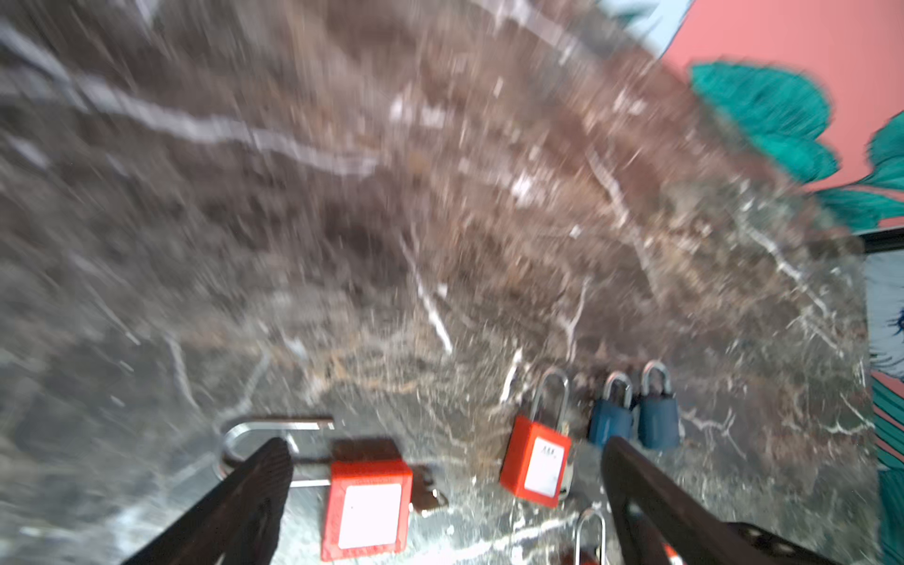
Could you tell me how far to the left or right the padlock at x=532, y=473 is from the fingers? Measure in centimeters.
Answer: right: 6.3
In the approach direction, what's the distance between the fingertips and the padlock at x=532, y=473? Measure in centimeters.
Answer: 7.4
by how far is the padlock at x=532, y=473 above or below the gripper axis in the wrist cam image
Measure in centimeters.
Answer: down: 12.4
